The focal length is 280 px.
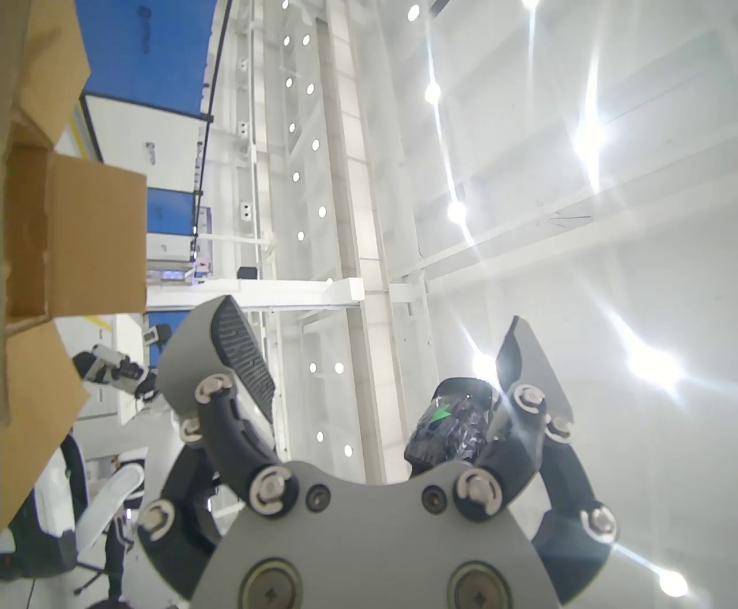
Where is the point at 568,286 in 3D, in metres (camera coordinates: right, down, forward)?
(2.645, -0.249, 3.756)

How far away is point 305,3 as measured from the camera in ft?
20.44

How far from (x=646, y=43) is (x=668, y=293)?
9.702 feet

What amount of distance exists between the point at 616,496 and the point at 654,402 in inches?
58.90

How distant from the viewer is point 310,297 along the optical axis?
643.9 centimetres

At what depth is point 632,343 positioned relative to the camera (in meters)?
3.30

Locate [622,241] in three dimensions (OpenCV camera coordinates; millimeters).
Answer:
(3060, -780, 3287)

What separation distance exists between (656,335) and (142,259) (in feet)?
15.20

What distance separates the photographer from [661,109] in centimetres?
274.7

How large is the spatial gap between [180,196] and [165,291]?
2.90 meters

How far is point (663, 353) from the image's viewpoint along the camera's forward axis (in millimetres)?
3072

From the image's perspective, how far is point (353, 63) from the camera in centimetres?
627.2

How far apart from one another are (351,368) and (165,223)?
4.36 meters

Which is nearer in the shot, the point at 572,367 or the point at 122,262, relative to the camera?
the point at 122,262

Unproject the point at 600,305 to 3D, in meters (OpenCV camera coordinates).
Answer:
(2.916, 0.022, 3.508)

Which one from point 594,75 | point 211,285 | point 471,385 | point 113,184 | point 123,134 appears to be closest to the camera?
point 113,184

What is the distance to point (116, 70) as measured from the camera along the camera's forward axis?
1.94m

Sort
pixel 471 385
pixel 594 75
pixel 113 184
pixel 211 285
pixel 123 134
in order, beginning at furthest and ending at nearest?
pixel 211 285 > pixel 594 75 > pixel 123 134 > pixel 471 385 > pixel 113 184

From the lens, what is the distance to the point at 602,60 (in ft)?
9.99

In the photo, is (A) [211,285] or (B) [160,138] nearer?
(B) [160,138]

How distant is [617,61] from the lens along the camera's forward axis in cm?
292.6

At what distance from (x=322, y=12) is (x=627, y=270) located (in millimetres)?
8757

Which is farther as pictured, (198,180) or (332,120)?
(332,120)
